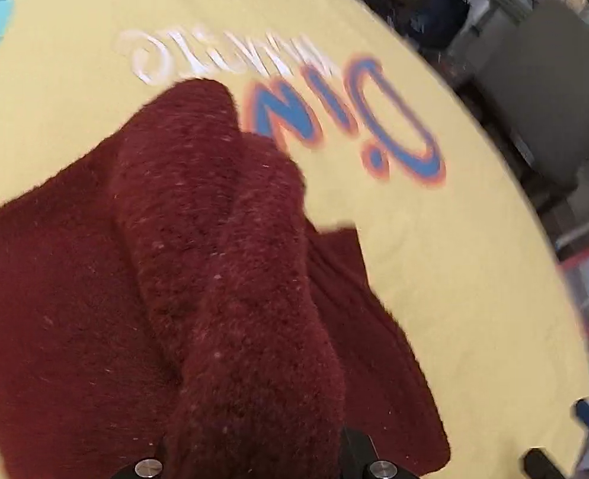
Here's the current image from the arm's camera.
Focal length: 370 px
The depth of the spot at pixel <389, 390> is 21.8 centimeters.
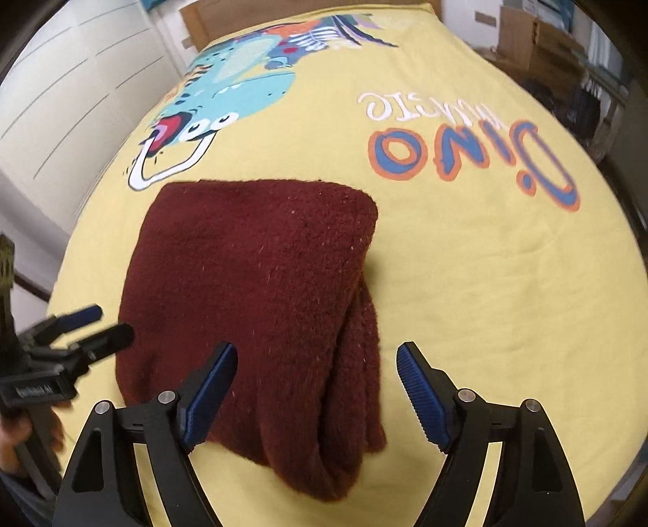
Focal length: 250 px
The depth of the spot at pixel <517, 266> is 18.7 centimeters.
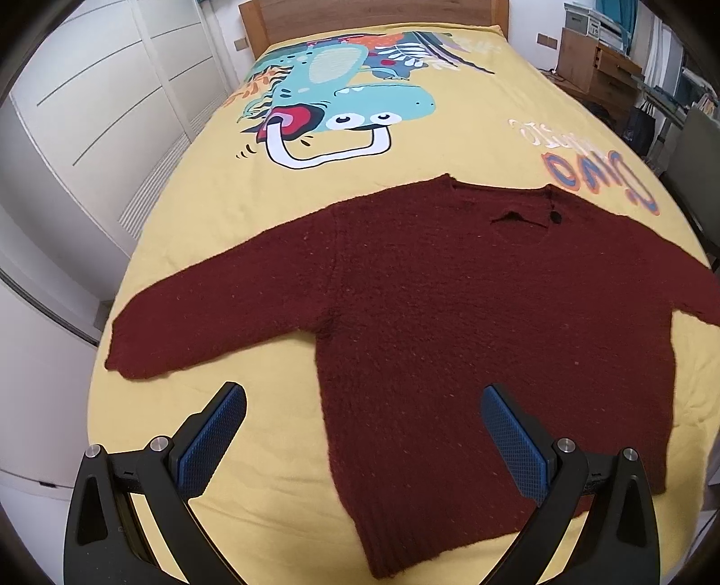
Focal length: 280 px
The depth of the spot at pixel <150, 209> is 79.2 centimeters.
